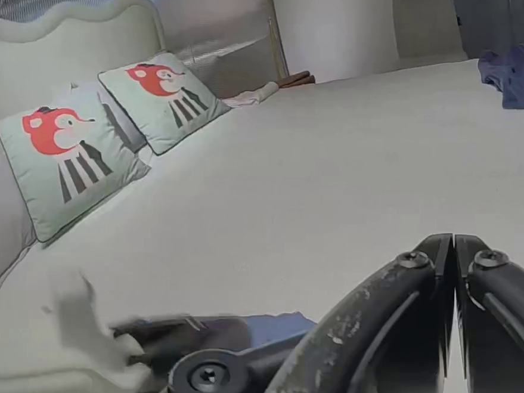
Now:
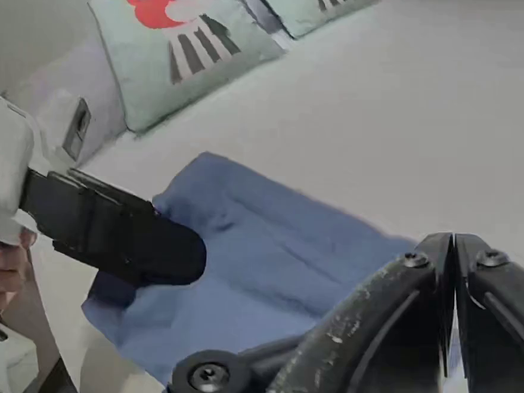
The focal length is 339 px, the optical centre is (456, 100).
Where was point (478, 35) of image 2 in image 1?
[287, 145]
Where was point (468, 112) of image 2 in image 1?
[250, 218]
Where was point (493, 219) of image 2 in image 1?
[240, 292]
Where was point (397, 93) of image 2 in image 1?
[213, 206]
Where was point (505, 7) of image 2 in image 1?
[322, 111]
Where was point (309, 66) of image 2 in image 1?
[163, 183]
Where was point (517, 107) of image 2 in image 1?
[282, 212]
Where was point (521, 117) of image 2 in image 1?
[282, 219]
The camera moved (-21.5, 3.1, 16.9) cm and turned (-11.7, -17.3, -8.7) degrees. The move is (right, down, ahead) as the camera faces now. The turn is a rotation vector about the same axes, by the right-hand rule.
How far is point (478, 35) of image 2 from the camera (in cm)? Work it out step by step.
Match in image 1: (287, 145)
Lens distortion: too large to triangulate
Estimated depth ≈ 68.1 cm
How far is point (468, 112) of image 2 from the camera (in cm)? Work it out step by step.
Match in image 1: (250, 218)
Lens distortion: too large to triangulate
Estimated depth ≈ 42.0 cm
